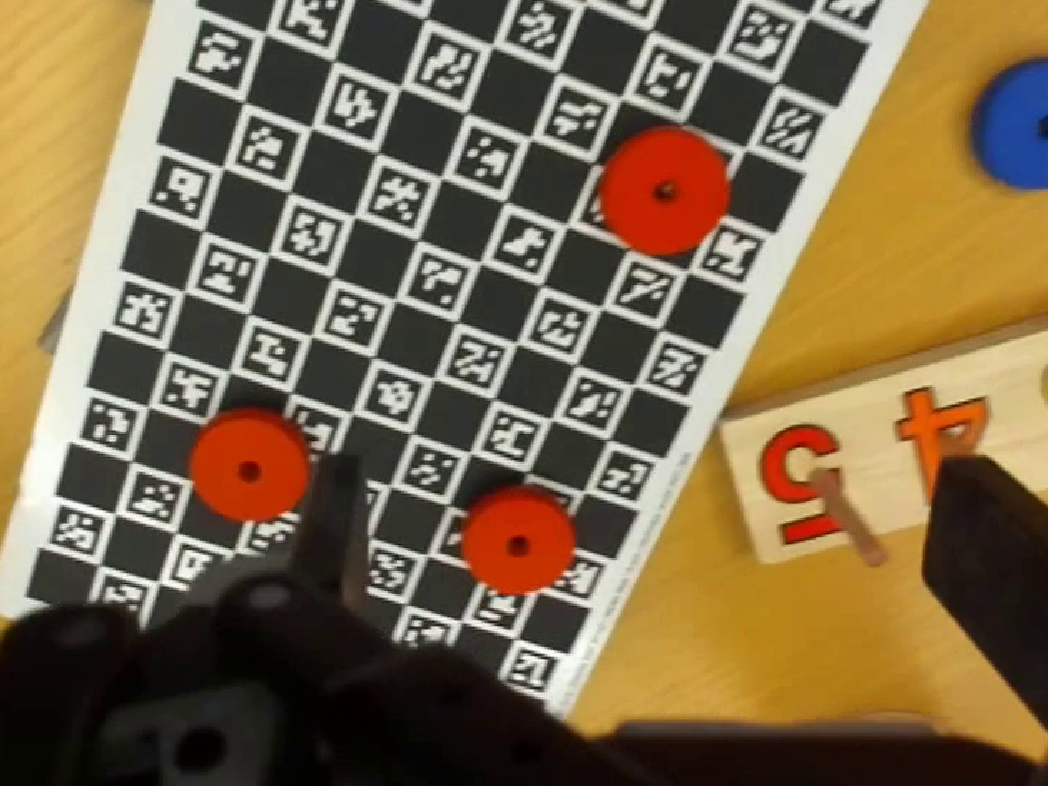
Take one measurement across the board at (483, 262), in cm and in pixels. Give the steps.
Real size: about 20.1 cm
Edges: (110, 156), (754, 340)
Apparent size = sqrt((754 - 110)^2 + (340 - 156)^2) = 670 px
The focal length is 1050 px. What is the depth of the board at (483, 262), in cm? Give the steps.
Depth = focal length * real size / apparent size = 1050 * 20.1 / 670 = 31.5 cm
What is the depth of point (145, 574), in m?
0.35
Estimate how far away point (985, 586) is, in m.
0.14
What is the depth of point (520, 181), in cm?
30.8
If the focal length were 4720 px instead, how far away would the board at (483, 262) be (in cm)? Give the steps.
Depth = focal length * real size / apparent size = 4720 * 20.1 / 670 = 141.6 cm
